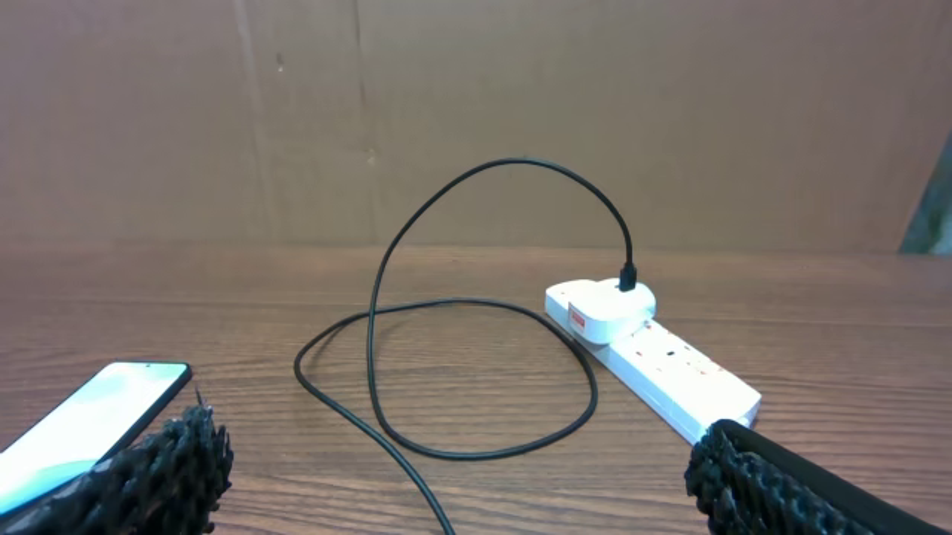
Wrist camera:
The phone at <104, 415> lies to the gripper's left.
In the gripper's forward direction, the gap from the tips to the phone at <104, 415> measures 199 mm.
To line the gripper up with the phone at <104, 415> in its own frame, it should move 270 mm to the left and 174 mm down.
